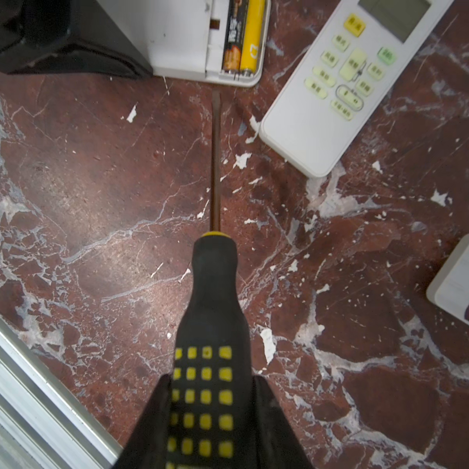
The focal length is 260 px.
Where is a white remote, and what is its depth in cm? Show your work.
Position in the image: (373, 34)
Endpoints: (314, 40), (386, 92)
Span in pixels = sqrt((386 - 314)^2 + (92 - 40)^2) = 89 px
Real span ≈ 5.4 cm
Distance from the camera = focal length * real span / span in pixels = 260 * 5.4 / 89 = 15.8 cm
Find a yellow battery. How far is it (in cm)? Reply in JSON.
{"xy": [253, 43], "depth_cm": 16.6}
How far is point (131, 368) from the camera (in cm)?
21.4
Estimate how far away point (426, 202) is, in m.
0.188
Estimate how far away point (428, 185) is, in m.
0.186
